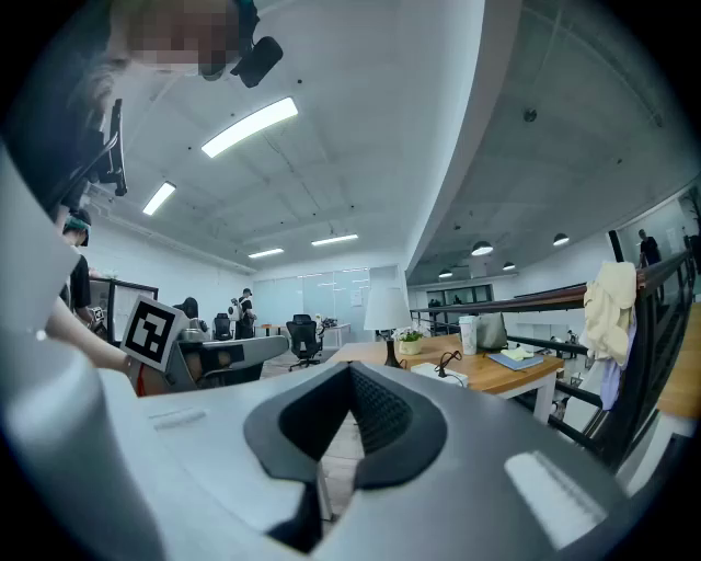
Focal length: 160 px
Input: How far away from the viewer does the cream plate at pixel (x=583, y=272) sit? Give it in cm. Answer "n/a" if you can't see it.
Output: n/a
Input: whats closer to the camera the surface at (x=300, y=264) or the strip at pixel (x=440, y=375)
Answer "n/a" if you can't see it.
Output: the strip at pixel (x=440, y=375)
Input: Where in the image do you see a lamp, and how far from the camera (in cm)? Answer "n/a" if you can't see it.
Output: (x=383, y=311), 64 cm
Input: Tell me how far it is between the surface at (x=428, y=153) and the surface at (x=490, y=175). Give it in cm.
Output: 216 cm
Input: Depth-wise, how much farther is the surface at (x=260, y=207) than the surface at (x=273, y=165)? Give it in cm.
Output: 102 cm
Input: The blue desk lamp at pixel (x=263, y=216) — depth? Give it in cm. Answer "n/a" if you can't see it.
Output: n/a
